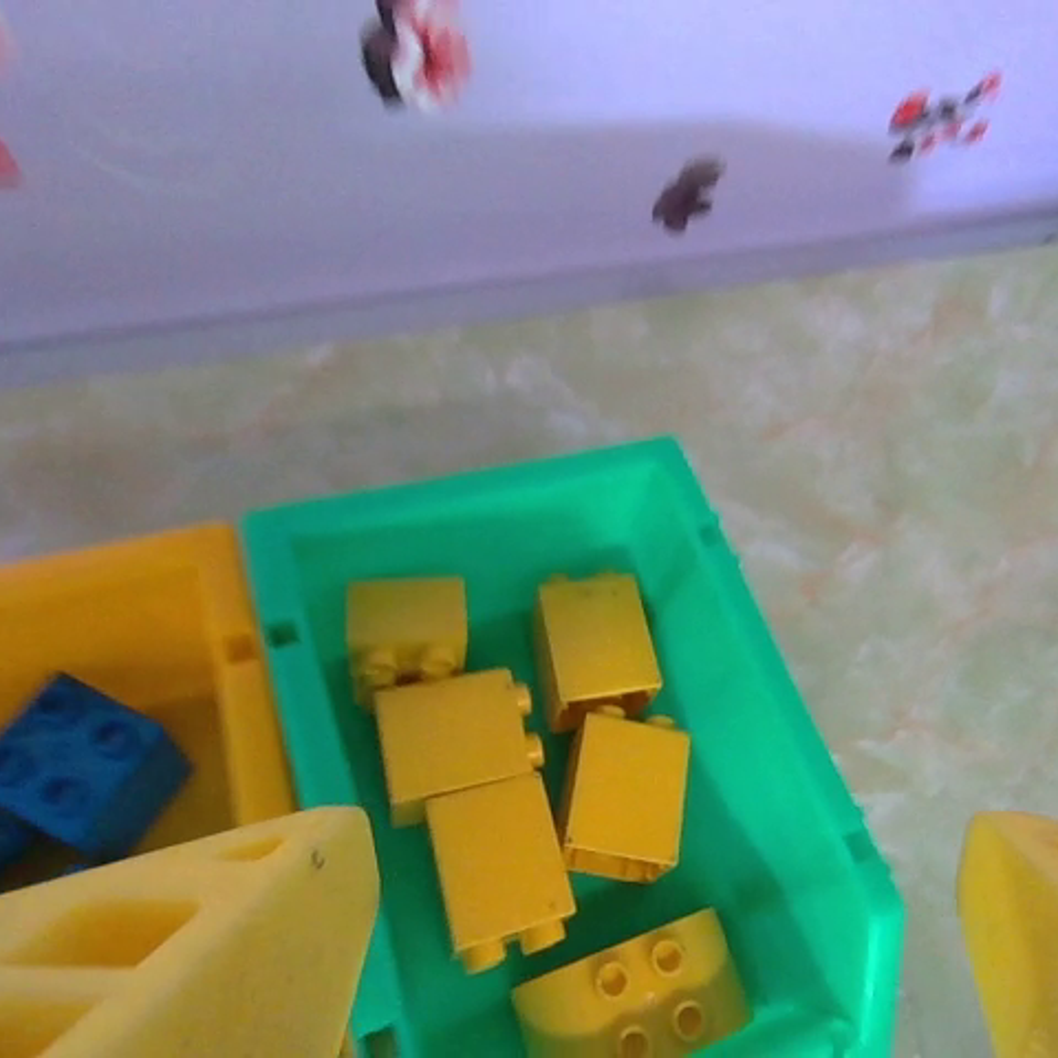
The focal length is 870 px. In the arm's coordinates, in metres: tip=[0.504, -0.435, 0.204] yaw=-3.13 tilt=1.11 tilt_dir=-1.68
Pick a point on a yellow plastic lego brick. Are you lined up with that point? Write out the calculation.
Yellow plastic lego brick: pixel (653, 997)
Going straight down, the gripper lands at: (505, 977)
Offset right in the image ≈ 0.038 m
Offset up in the image ≈ -0.004 m
Image right, in the arm's axes = (cos(yaw), sin(yaw)) = (cos(-3.13), sin(-3.13)) = (-1.000, -0.012)
Image up, in the arm's axes = (-sin(yaw), cos(yaw)) = (0.012, -1.000)
Move = offset right × image right + offset up × image up = 0.038 × (-1.000, -0.012) + (-0.004) × (0.012, -1.000) = (-0.038, 0.004) m
New position = tip + move = (0.504, -0.435) + (-0.038, 0.004) = (0.466, -0.431) m
Distance to move = √((-0.038)² + 0.004²) = 0.038 m
Lined up (within 0.02 m)? 0.038 ≥ 0.02, so no
